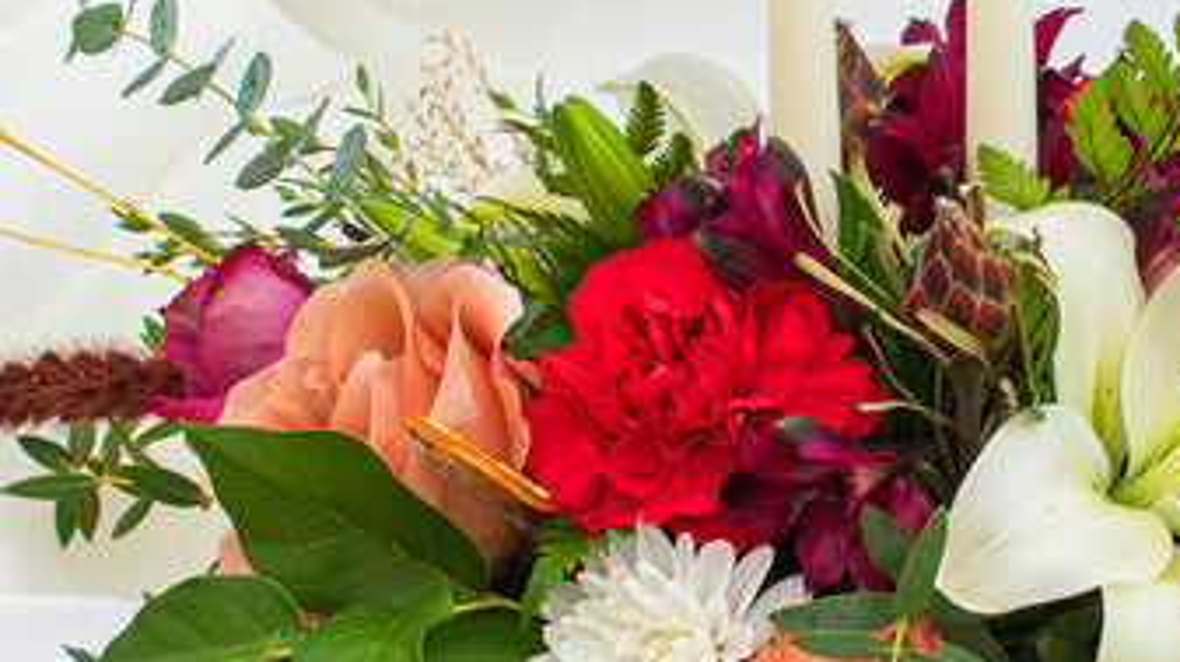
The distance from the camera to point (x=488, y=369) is 810 mm.
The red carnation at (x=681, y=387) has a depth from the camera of 775 mm.
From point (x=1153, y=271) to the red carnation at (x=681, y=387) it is 130 mm.
